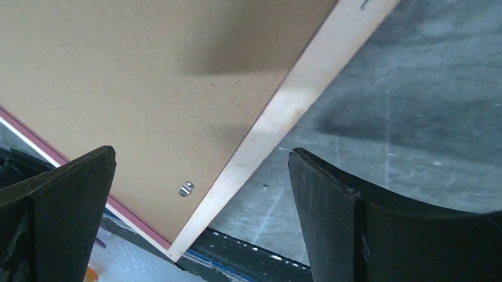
Approach-axis distance from fingertips to the brown backing board at (131, 46), please. -> About 7.2cm, forward only.
Relative to the gripper, is the brown backing board at (131, 46) on the left? -> yes
